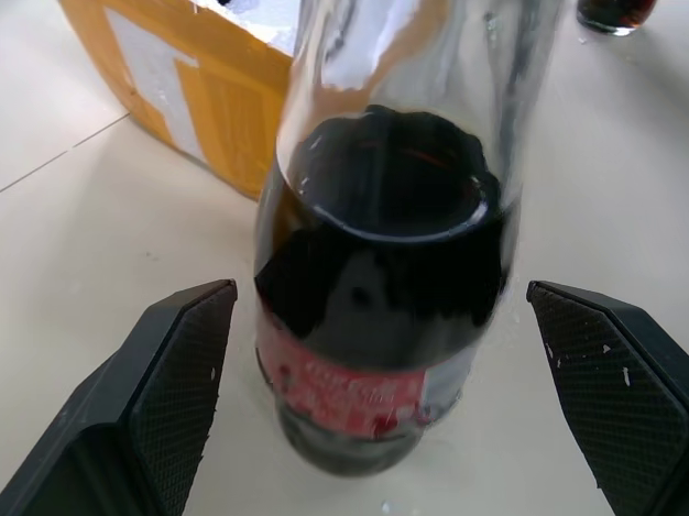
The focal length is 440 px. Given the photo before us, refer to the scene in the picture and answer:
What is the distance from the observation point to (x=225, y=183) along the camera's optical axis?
23.7cm

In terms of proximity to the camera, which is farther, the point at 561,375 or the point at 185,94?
the point at 185,94

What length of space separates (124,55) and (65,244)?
0.096 meters

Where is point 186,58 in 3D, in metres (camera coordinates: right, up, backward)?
(-0.063, 0.080, -0.171)

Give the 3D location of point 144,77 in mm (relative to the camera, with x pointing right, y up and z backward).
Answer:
(-94, 85, -201)

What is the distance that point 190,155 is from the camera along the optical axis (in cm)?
24.8

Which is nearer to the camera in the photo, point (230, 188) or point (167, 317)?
point (167, 317)

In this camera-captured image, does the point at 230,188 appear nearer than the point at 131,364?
No

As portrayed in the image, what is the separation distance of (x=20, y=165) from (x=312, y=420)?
0.242 m

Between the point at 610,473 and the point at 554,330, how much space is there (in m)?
0.029

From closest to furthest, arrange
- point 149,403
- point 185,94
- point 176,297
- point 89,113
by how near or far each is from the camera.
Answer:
point 149,403, point 176,297, point 185,94, point 89,113

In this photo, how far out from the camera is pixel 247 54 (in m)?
0.151

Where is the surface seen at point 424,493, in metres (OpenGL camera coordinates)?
(0.028, -0.082, -0.148)

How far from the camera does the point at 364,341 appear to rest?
0.240ft

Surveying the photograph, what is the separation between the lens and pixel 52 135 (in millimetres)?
253

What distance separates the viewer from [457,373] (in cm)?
9.3

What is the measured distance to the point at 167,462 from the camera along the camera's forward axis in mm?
65

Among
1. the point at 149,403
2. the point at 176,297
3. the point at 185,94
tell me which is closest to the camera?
the point at 149,403

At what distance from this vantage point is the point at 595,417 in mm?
76

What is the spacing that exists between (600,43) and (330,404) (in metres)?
0.369

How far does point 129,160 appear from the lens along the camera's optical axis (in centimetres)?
24.4

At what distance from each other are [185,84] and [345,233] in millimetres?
153

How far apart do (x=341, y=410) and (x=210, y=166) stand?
0.176 meters
